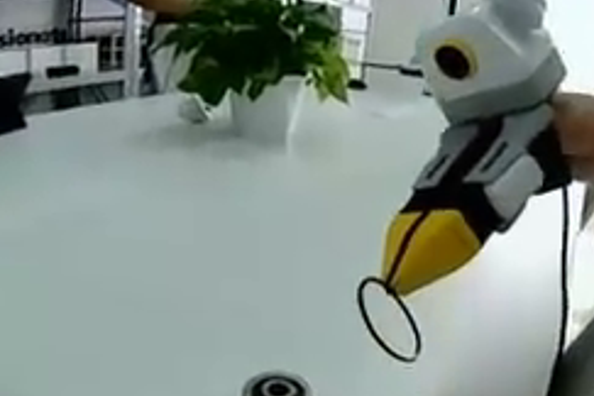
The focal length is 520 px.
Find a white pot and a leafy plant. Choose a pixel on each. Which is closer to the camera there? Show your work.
White pot: at (265, 121), depth ≈ 94.5 cm
Leafy plant: at (245, 42), depth ≈ 85.9 cm
Depths: 85.9 < 94.5
Closer: leafy plant
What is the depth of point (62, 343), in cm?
32.4
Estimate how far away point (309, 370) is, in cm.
34.6
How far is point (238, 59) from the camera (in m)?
0.875
